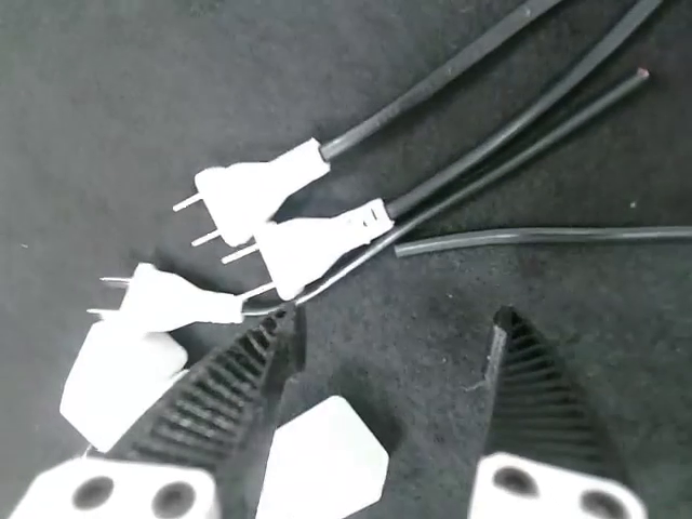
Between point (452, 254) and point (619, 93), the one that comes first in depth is point (619, 93).
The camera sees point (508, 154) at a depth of 128 mm.
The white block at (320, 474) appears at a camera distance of 153 mm.
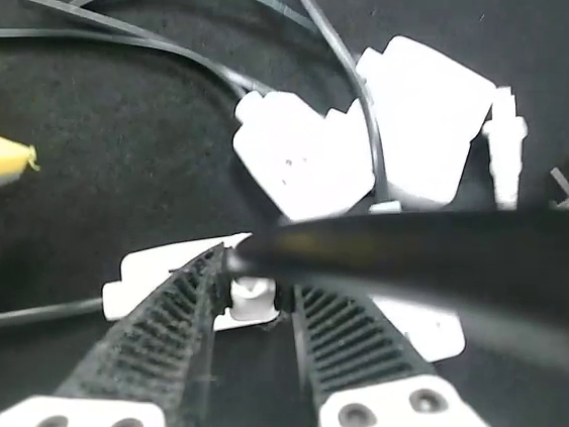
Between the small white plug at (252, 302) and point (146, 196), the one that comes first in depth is the small white plug at (252, 302).
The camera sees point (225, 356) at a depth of 166 mm.
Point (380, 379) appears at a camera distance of 85 mm.
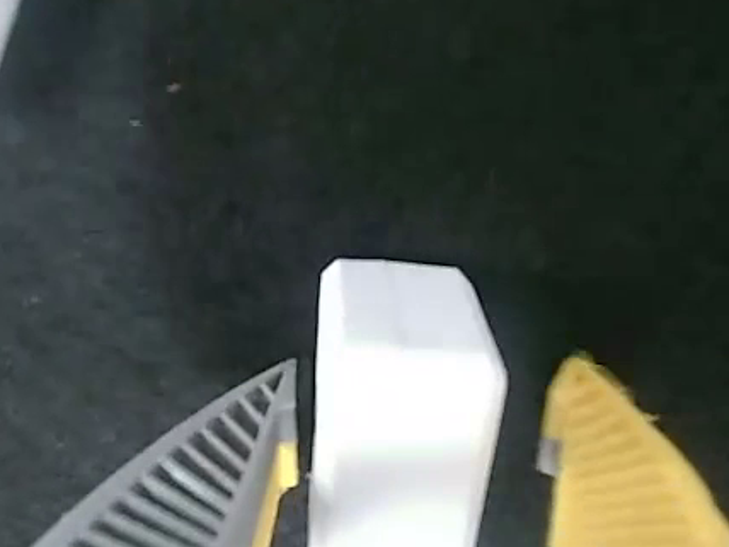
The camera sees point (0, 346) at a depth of 129 mm.
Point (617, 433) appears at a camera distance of 108 mm.
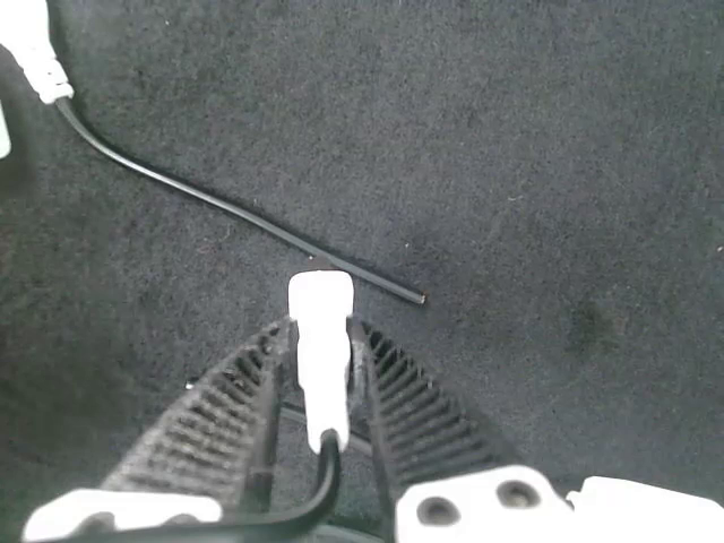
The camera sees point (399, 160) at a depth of 169 mm.
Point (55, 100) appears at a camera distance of 159 mm.
